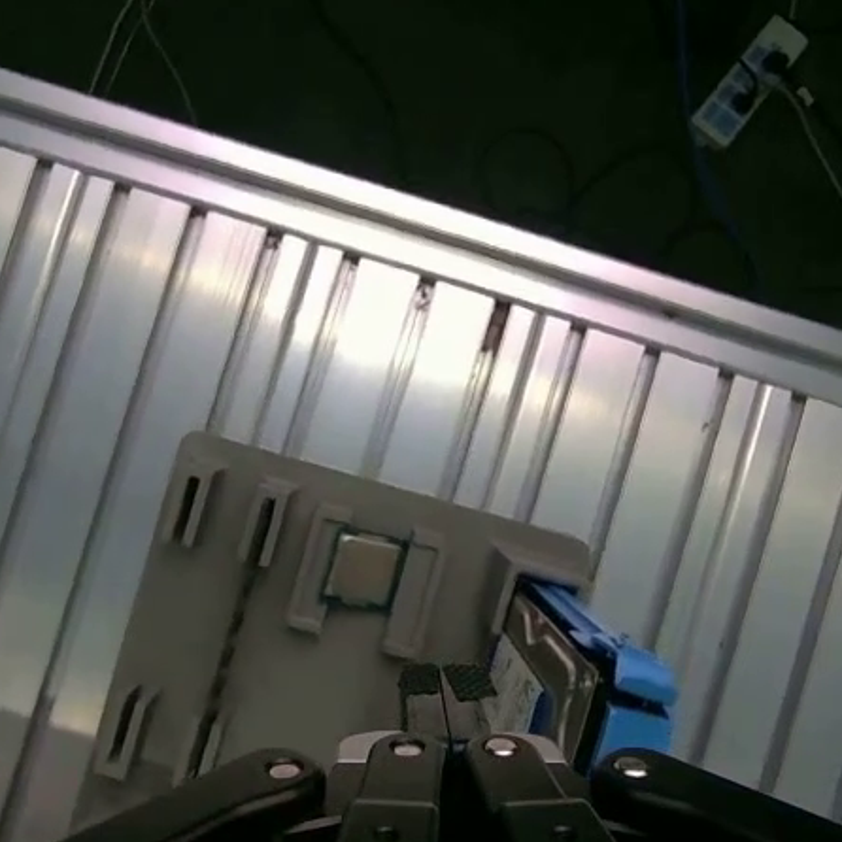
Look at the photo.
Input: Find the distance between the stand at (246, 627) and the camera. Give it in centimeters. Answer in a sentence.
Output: The estimated depth of the stand at (246, 627) from the camera is 36.1 cm.
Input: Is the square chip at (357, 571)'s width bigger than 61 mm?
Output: No.
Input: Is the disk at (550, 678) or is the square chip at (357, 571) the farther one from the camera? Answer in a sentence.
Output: Comparing the square chip at (357, 571) and the disk at (550, 678), the more distant object is the square chip.
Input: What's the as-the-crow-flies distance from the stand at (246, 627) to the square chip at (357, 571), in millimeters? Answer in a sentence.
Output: The segment joining the stand at (246, 627) and the square chip at (357, 571) has a length of 62 mm.
